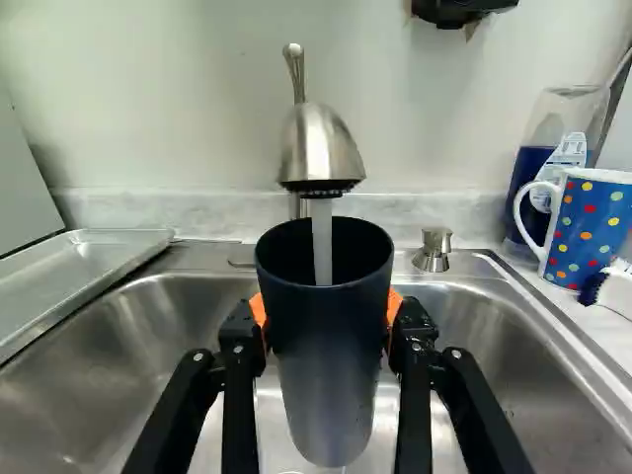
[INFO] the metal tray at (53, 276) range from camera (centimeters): 36
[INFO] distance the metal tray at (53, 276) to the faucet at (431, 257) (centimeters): 59
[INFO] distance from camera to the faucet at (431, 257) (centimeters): 35
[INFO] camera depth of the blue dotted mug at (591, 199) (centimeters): 27
